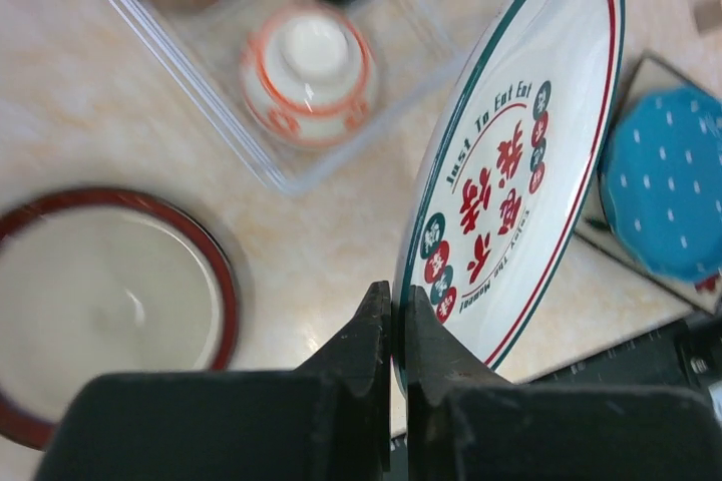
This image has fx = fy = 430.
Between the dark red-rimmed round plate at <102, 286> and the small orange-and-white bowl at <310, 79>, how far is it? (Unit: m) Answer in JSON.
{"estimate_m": 0.228}
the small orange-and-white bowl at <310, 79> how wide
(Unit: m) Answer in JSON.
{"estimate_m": 0.102}
